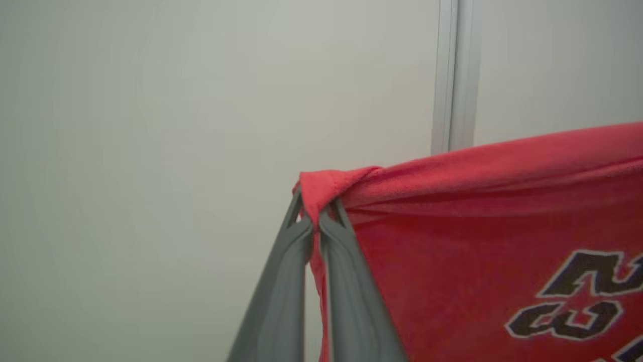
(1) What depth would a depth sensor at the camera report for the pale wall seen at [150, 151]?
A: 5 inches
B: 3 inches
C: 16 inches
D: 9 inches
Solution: C
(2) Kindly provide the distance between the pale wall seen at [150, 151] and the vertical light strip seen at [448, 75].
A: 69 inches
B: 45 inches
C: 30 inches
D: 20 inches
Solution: D
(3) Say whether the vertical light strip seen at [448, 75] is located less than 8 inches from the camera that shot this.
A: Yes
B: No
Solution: B
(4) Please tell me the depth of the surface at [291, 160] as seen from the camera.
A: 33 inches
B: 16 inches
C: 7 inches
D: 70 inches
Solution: B
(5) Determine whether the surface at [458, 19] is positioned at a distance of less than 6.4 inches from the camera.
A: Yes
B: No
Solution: B
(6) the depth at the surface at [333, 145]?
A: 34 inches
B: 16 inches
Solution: B
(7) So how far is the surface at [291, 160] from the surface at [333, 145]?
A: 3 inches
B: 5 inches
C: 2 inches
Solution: A
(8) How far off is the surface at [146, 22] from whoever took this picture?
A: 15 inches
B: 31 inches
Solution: A
